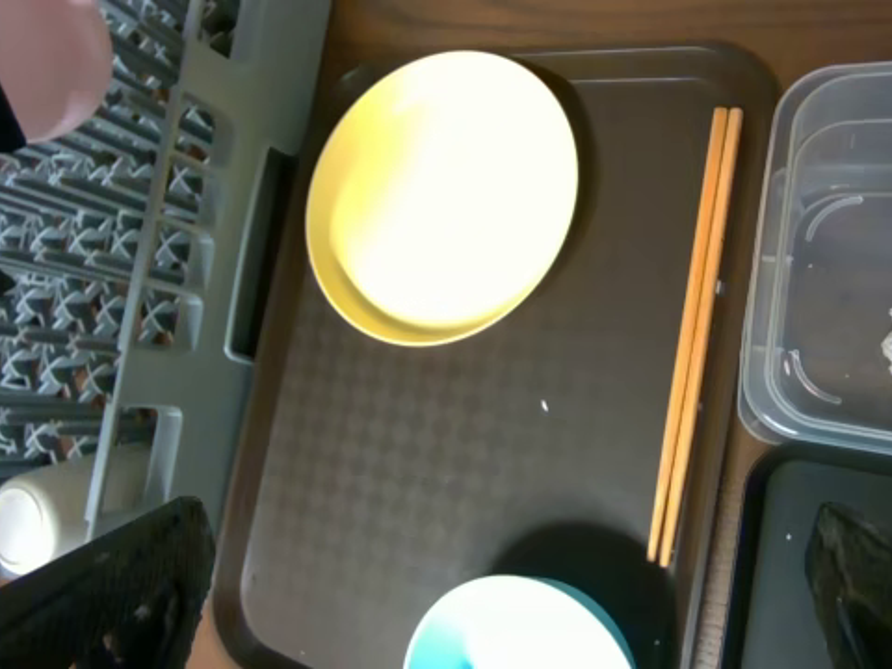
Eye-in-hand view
side shift to align with the yellow plate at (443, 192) ... left: 4 cm
the yellow plate depth (from camera) ... 38 cm
fingertip-to-chopstick at (720, 207) lateral offset ... right: 11 cm
the brown tray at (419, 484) left-right relation to gripper ... left
tool tip to the chopstick at (720, 207) along axis ... 24 cm
